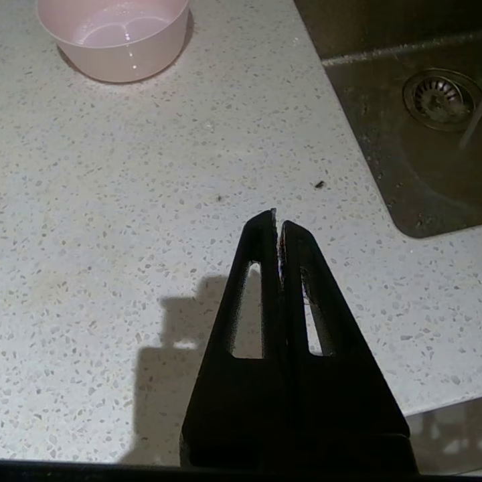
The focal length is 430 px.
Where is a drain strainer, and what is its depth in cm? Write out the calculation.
Pixel: (440, 92)
Edges: (406, 82), (472, 112)
Apparent span = √((472 − 406)² + (112 − 82)²) = 72 px
True span ≈ 10.1 cm
Depth = focal length × true span / apparent span = 430 × 10.1 / 72 = 60.3 cm
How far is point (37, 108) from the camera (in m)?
0.352
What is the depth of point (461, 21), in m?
0.648
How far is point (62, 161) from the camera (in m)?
0.327
